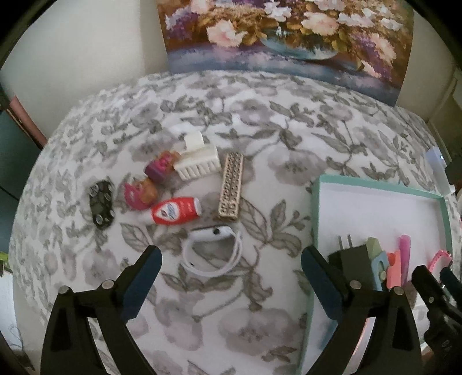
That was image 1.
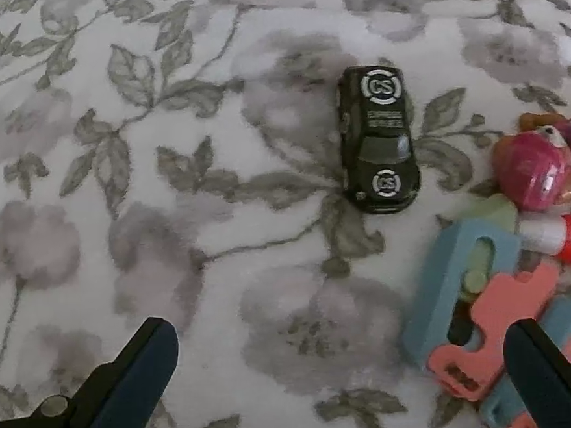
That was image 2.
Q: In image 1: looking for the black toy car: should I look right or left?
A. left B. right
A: A. left
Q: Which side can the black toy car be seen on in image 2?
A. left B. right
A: B. right
